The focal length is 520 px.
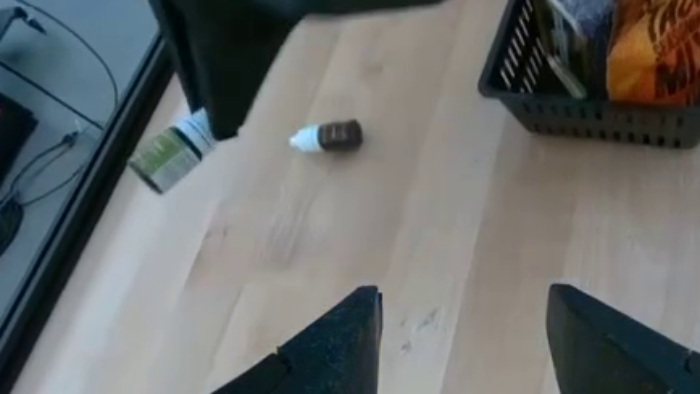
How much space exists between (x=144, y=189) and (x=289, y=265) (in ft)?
0.520

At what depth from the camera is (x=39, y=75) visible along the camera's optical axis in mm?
2456

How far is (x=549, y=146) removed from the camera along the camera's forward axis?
10.87 inches

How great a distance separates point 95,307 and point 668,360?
0.386 metres

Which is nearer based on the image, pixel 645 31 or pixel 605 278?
pixel 645 31

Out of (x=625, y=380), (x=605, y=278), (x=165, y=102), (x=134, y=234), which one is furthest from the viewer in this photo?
(x=165, y=102)

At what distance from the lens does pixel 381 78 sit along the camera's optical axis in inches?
14.07

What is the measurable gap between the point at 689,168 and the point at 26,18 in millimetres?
3122

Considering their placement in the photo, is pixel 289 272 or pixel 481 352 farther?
pixel 289 272

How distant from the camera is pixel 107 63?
225.0 centimetres

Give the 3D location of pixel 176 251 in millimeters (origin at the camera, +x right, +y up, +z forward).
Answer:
(-116, -37, 369)

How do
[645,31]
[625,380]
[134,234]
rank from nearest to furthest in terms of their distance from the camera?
[625,380] < [645,31] < [134,234]

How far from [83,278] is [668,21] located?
40.1 centimetres

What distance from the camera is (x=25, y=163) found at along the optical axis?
85.58 inches

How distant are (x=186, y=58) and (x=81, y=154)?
6.677ft

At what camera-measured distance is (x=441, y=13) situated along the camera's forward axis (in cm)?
35.9

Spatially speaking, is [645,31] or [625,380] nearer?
[625,380]

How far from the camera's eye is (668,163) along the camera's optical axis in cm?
24.1

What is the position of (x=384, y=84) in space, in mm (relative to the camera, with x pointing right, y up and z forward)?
(24, 75, 353)

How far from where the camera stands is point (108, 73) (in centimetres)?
221.1

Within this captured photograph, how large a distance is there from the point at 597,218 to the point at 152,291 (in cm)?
28.3

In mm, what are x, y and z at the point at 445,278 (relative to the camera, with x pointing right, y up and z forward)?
(51, -43, 270)

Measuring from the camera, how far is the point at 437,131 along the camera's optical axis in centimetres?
31.5
